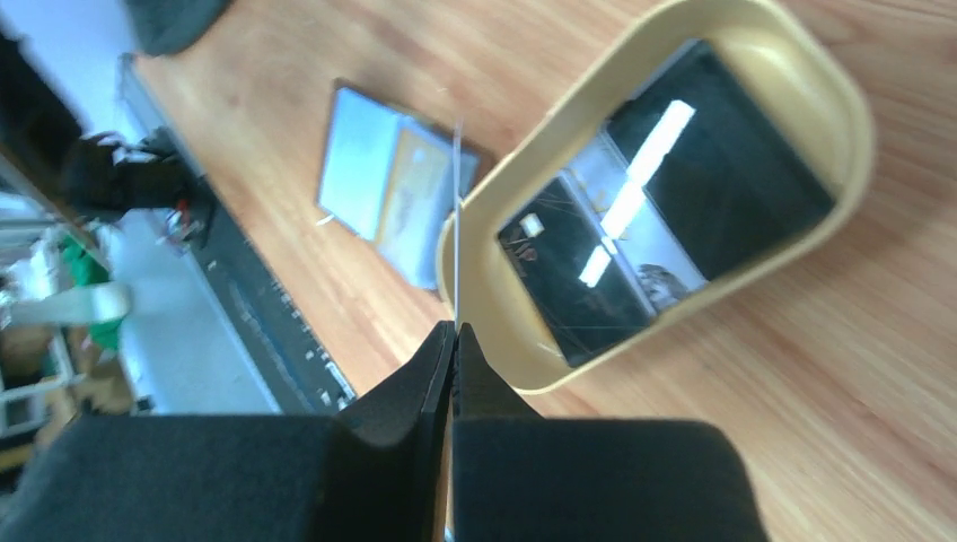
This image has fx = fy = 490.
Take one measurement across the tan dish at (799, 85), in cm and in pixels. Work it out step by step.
Physical span: about 18.8 cm
Edges: (460, 296), (837, 64)
Span in the image = sqrt((837 - 460)^2 + (296 - 64)^2) = 443 px
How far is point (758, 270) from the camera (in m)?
0.160
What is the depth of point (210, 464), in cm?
3.2
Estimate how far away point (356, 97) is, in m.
0.340
